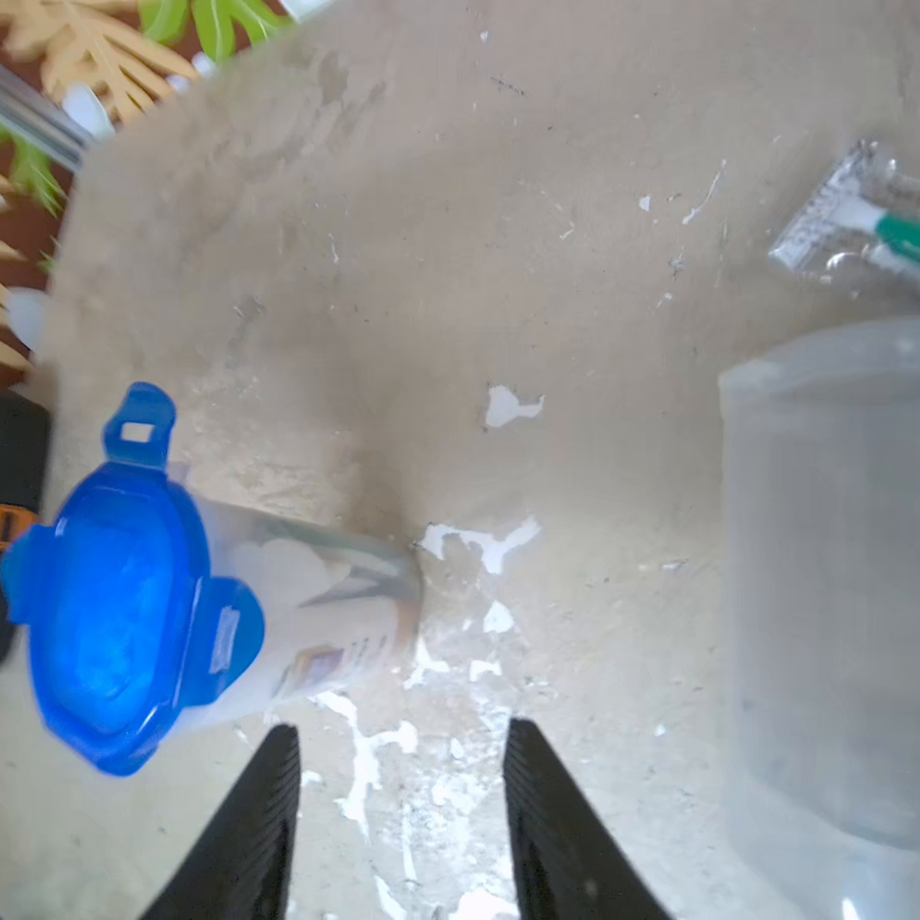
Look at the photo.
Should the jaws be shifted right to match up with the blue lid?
no
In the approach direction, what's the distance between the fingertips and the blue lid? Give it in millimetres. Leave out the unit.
48
